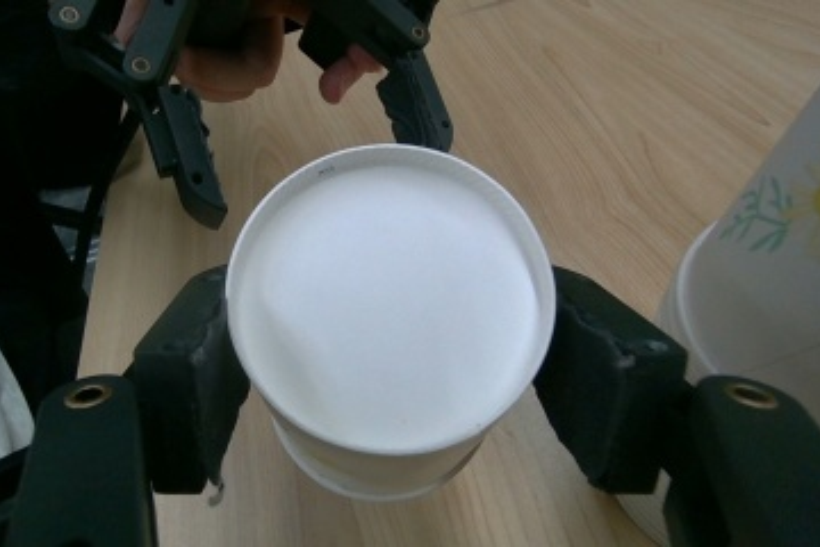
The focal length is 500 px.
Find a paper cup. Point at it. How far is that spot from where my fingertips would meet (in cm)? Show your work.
Where the fingertips would meet: pixel (384, 302), depth ≈ 11.2 cm
Paper cup: pixel (390, 279), depth ≈ 8.3 cm
Forward = object depth - fingertip depth = 8.3 - 11.2 = -2.9 cm
Right of the fingertips ≈ -0.1 cm
Down from the fingertips ≈ -0.6 cm
Distance = sqrt(forward^2 + right^2 + down^2) = sqrt((-2.9)^2 + (-0.1)^2 + (-0.6)^2) = 3.0 cm
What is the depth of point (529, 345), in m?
0.08
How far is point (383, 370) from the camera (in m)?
0.08
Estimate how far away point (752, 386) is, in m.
0.07
